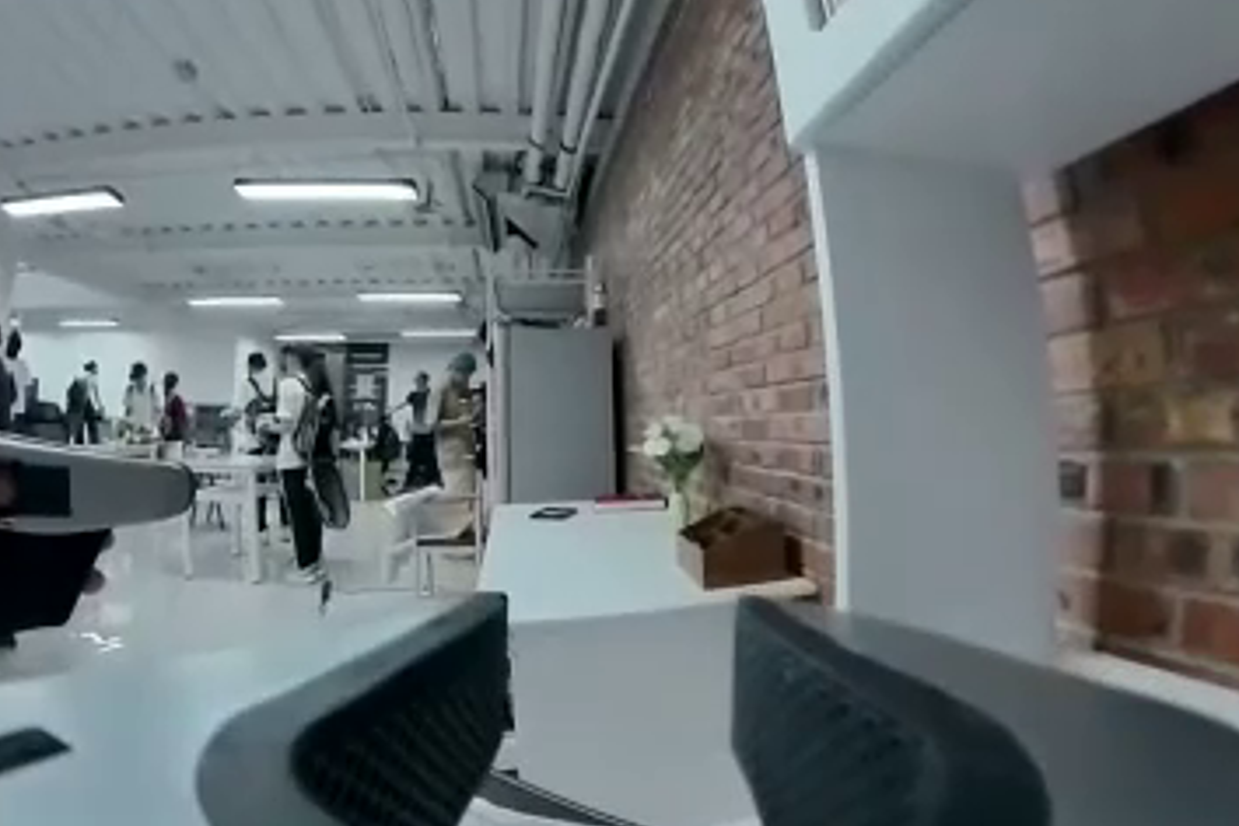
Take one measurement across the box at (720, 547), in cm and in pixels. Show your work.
Real size ~ 19.3 cm
Edges: (680, 547), (785, 547)
Size in pixels = 785 - 680 = 105 px
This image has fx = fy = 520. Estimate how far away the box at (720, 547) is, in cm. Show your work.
Distance = focal length * real size / size in pixels = 520 * 19.3 / 105 = 95.6 cm
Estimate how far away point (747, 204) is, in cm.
114.8
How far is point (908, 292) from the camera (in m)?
0.364
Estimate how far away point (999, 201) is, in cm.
40.0
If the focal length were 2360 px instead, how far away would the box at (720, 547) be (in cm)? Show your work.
Distance = focal length * real size / size in pixels = 2360 * 19.3 / 105 = 433.8 cm
